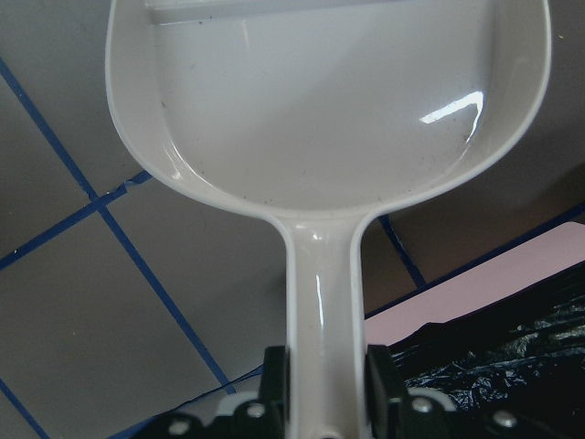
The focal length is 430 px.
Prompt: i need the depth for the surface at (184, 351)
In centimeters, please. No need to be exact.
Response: 46 cm

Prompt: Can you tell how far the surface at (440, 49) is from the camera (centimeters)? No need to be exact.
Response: 23 cm

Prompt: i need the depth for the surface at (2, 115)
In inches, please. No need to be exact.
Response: 16 in

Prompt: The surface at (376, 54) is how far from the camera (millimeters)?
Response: 236 mm

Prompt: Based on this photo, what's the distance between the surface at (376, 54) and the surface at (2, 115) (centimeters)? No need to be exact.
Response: 37 cm

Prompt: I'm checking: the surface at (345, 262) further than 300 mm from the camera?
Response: no

